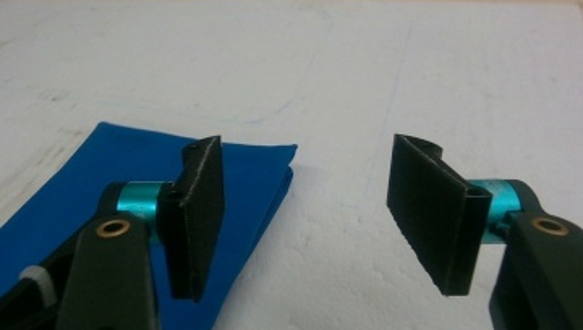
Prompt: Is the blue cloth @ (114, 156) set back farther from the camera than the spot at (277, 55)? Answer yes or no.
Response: No.

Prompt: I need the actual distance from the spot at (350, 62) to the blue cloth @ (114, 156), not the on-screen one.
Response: 198 mm.

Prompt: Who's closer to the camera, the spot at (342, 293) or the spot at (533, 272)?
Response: The spot at (533, 272).

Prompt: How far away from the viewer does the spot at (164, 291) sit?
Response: 174 mm.

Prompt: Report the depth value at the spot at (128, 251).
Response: 62 mm.

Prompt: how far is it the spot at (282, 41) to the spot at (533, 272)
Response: 306 mm.

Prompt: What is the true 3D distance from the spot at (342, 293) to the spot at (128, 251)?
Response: 126 mm.

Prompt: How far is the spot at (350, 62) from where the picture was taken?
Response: 292 mm.

